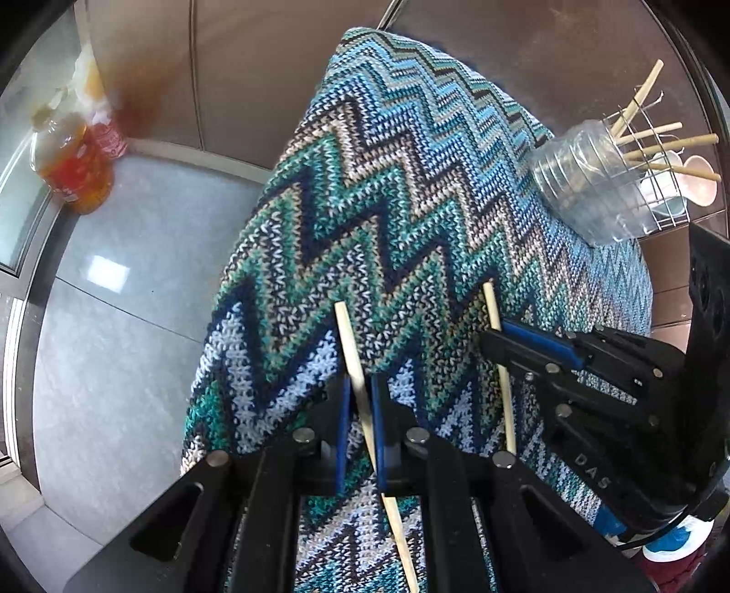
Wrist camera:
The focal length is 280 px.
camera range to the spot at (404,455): 7.5 centimeters
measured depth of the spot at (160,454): 43.7 centimeters
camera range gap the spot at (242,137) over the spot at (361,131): 28.7 centimeters
